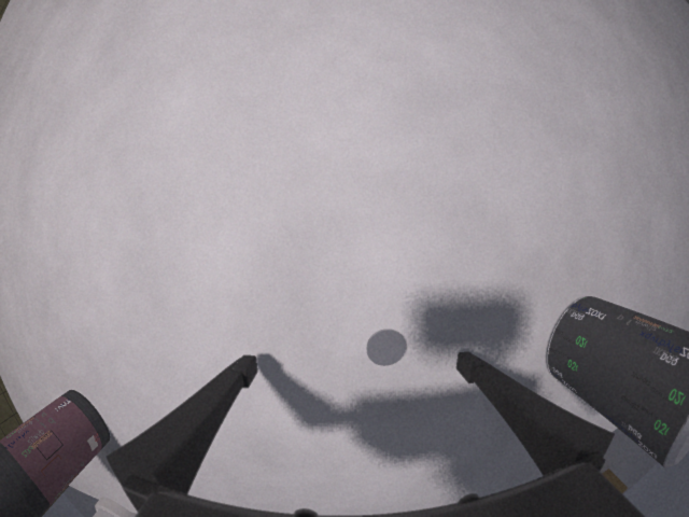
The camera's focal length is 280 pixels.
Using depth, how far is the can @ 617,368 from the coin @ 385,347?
13.3 centimetres
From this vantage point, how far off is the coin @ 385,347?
15.0 centimetres
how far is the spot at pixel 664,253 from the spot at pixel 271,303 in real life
35.6 centimetres
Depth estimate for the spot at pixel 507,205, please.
14.3 centimetres
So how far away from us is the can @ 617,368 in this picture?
9.0 centimetres
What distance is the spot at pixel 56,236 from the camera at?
14.0 centimetres
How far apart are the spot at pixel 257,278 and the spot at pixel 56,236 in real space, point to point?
18.2 centimetres
